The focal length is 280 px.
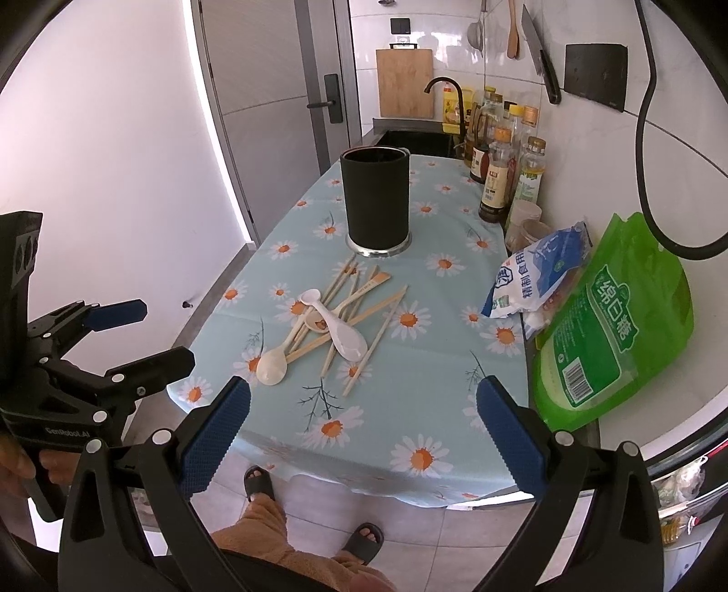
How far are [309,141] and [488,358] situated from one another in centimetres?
148.0

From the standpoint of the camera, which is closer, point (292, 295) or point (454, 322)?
point (454, 322)

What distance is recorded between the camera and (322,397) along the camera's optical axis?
305 mm

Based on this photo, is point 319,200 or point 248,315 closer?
point 248,315

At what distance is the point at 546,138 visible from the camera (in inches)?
14.67

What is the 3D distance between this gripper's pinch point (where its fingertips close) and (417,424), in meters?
0.182

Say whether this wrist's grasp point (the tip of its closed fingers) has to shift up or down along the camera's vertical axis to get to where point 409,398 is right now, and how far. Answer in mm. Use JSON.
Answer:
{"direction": "down", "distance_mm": 71}

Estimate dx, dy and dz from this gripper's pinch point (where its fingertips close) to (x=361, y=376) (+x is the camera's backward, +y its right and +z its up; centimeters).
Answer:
(-19.0, 0.0, -5.1)

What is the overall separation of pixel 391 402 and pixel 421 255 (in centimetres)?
26.1

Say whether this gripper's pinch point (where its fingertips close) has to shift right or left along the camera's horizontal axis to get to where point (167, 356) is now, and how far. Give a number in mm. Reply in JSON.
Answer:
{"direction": "left", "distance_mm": 103}

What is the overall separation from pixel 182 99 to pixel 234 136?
0.446 m

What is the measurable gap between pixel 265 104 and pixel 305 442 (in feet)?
5.365

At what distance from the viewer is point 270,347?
1.176 ft

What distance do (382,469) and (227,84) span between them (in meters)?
1.841

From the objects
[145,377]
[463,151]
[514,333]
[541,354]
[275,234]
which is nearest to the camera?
[145,377]

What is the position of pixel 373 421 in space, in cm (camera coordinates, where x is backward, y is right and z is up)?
(-28.1, 1.3, -12.7)

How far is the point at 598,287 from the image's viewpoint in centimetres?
19.4

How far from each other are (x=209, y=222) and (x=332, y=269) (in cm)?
155.2

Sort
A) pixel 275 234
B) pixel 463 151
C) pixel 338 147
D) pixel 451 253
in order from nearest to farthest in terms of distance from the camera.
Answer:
1. pixel 451 253
2. pixel 275 234
3. pixel 463 151
4. pixel 338 147

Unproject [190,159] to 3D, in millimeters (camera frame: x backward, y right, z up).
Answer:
(-1282, -1017, 851)

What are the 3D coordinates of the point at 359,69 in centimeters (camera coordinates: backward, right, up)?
(-98.1, -0.9, 109.8)

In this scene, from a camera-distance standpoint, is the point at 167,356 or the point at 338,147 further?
the point at 338,147

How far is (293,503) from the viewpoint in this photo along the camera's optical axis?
88.7cm

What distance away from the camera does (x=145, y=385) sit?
0.337 ft

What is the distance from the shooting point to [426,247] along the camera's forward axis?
47.5 cm

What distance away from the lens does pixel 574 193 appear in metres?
0.299

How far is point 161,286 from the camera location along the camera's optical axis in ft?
4.283
